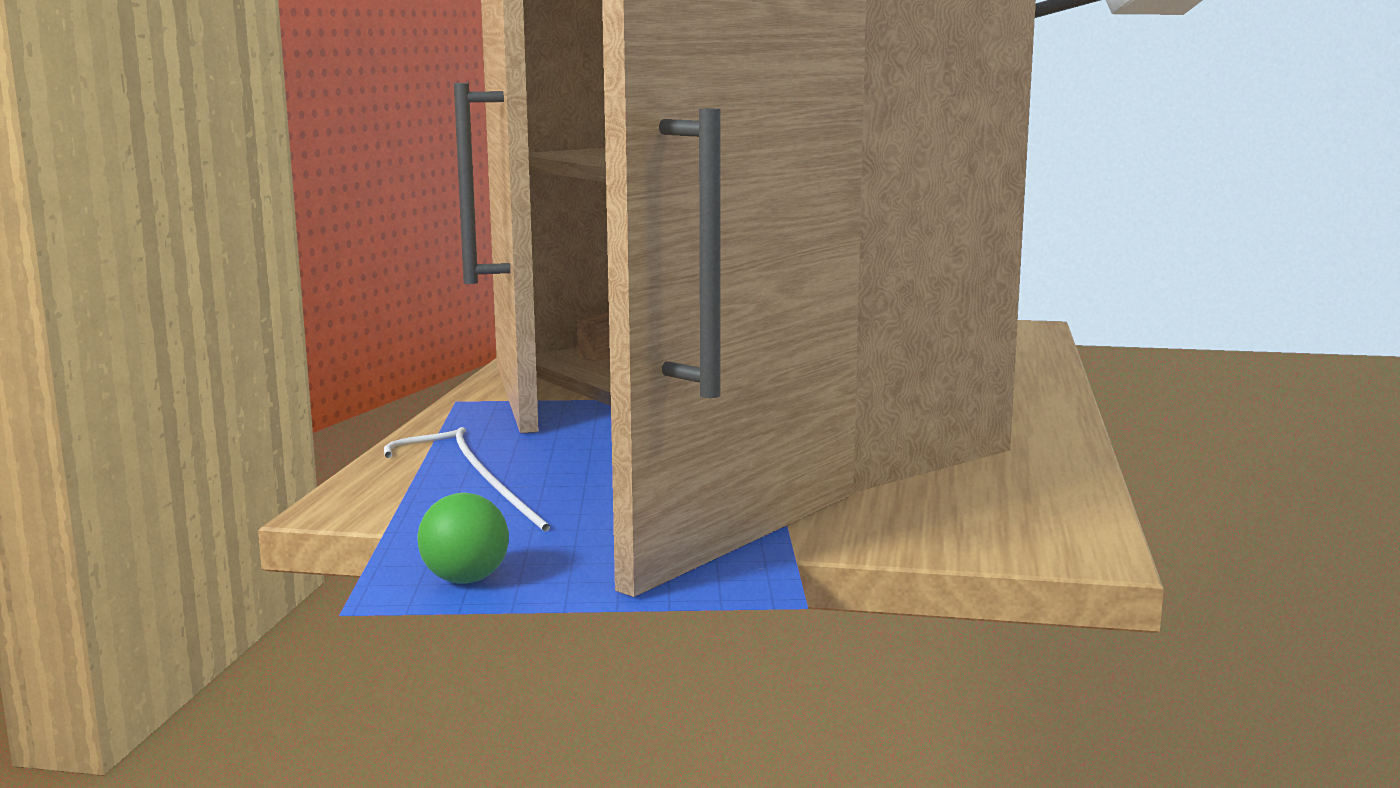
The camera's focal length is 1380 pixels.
Determine whether the ball @ (463, 538) is located at a distance greater than 46 cm from the camera. Answer yes or no.
yes
Looking at this photo, what's the depth of the point at (466, 546), in centimeters? Answer in a sentence.
That's 75 cm.
Depth reading at the point at (721, 640), in centimeters? Tell me briefly.
Around 281 cm.
Seen from the camera, which is farther off, the point at (9, 426) or the point at (679, 399)? Tell me briefly.
the point at (9, 426)
Can you tell me whether the point at (109, 33) or the point at (944, 310) is closer to the camera? Answer in a sentence.
That would be the point at (944, 310).
How far away from the viewer does the point at (1202, 556) sit, in centimeters? Answer in a sentence.
Its depth is about 324 cm.
If I drew a straight line from the point at (721, 640) to the ball @ (463, 538), how long would it be, in centimeters? Tell me briefly.
roughly 211 cm
